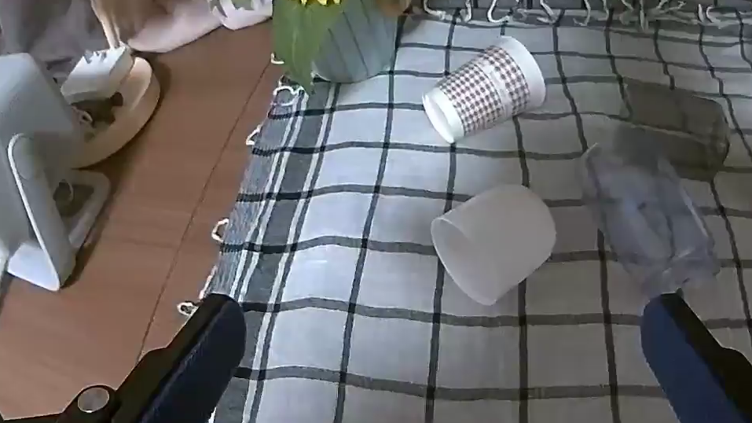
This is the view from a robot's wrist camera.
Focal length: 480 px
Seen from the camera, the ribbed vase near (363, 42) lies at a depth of 46.9 centimetres.
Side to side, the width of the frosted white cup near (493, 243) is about 8.4 centimetres.
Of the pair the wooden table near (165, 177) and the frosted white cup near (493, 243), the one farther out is the wooden table.
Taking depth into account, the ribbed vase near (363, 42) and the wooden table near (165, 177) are 24.7 centimetres apart.
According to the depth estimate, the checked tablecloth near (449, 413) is 27.8 centimetres from the camera.
